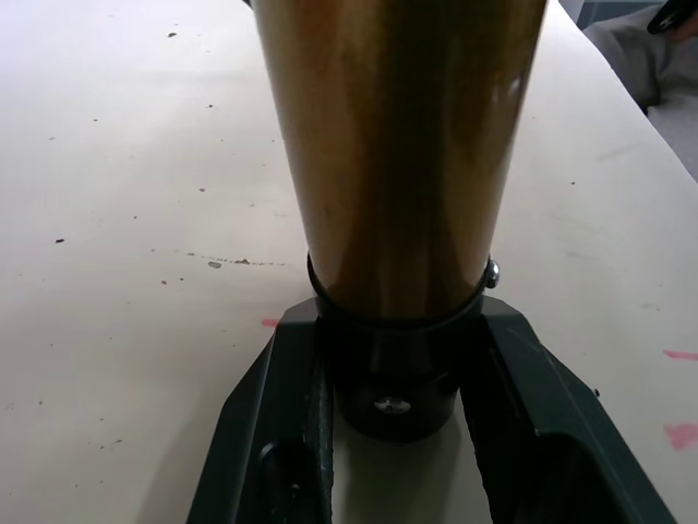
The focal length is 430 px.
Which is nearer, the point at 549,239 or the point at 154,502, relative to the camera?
the point at 154,502

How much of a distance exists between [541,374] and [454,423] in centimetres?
3.5

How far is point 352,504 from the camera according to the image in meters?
0.082

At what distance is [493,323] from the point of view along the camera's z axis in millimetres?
72

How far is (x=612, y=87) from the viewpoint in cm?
20.2

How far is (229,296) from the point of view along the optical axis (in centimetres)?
11.5

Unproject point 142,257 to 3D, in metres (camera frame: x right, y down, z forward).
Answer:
(-0.060, -0.001, 0.125)

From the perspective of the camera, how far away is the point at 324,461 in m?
0.064

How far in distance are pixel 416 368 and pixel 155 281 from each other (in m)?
0.082

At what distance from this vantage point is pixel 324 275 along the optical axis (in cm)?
6.6

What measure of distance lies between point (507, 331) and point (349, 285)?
0.028 m

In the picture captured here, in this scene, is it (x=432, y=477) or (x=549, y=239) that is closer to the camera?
(x=432, y=477)

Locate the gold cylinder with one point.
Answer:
[400, 143]

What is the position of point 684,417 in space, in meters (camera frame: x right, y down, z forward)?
(0.075, 0.035, 0.094)

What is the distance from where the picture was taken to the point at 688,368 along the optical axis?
101mm

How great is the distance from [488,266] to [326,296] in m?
0.027

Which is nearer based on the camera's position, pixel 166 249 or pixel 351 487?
pixel 351 487

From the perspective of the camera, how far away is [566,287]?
11.9cm
